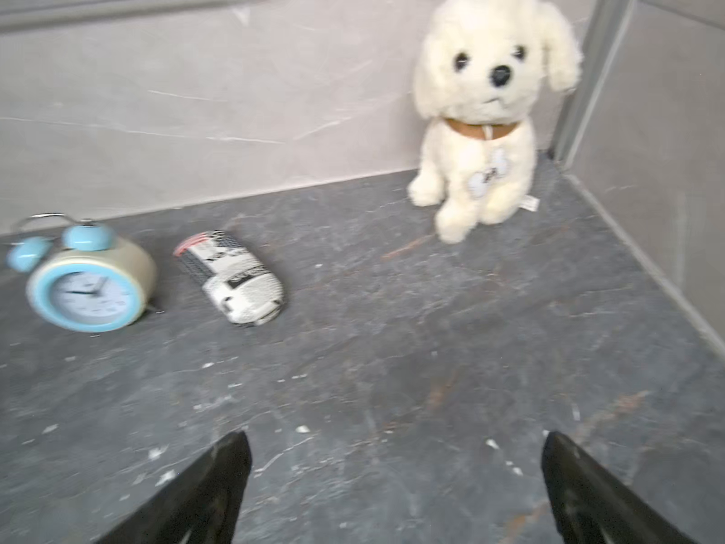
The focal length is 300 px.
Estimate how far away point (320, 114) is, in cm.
43.0
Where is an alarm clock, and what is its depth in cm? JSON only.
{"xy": [91, 282], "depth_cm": 28.5}
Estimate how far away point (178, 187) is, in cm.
46.2
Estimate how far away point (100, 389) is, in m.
0.30
